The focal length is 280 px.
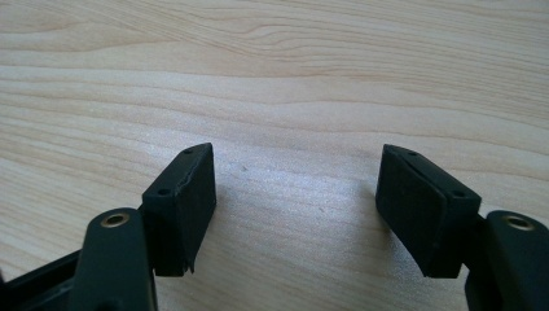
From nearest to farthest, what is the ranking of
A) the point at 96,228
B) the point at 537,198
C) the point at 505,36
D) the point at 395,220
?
the point at 96,228 → the point at 395,220 → the point at 537,198 → the point at 505,36

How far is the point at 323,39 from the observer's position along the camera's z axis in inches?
5.89

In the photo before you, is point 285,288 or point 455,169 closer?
point 285,288

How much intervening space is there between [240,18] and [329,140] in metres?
0.091

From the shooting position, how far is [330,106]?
0.127 m

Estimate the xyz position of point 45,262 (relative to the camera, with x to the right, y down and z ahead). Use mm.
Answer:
(-77, 36, 94)

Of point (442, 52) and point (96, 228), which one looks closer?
point (96, 228)

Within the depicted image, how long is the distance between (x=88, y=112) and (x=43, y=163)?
0.028 metres

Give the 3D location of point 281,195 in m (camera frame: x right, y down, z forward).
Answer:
(0.003, 0.015, 0.106)

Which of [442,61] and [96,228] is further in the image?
[442,61]

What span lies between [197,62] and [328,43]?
68mm

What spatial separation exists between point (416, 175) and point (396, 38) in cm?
10.7

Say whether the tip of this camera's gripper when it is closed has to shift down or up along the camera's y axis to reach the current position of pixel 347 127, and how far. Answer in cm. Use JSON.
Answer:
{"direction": "up", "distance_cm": 1.9}

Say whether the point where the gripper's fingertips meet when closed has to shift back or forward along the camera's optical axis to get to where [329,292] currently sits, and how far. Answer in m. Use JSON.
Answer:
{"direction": "back", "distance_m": 0.022}

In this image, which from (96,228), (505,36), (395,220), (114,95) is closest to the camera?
(96,228)

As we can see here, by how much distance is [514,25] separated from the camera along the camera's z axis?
15.7cm

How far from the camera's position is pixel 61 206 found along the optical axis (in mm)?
104

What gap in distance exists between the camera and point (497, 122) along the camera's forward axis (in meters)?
0.124

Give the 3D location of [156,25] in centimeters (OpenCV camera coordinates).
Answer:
(-6.5, -7.2, 15.4)

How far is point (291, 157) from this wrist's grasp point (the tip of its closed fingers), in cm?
0.6

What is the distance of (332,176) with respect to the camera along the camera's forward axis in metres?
0.110

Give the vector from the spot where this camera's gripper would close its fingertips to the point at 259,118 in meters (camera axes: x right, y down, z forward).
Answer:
(-0.015, -0.023, 0.012)

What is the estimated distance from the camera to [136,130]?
0.120 meters

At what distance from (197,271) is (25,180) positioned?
78 millimetres

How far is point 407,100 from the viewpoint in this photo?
13.0 centimetres

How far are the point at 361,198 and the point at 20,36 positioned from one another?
191mm

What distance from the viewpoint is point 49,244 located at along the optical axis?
0.097m
